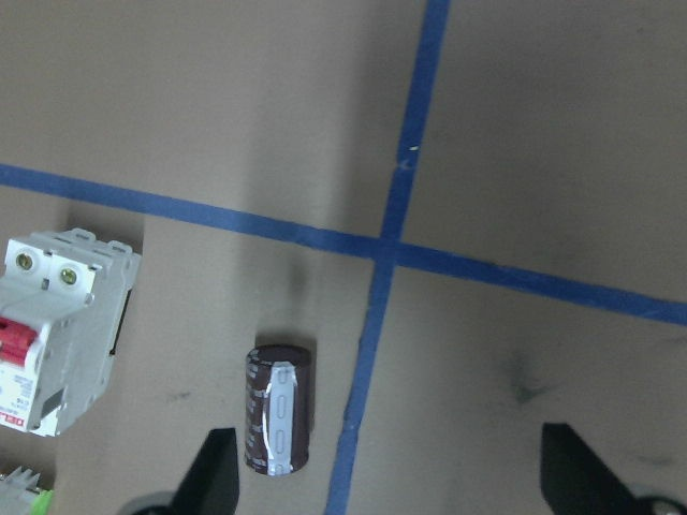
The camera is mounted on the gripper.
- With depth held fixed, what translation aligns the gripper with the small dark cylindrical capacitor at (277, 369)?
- 1.7 inches to the left; 0.2 inches up
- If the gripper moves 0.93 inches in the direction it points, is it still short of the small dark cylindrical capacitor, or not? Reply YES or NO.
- YES
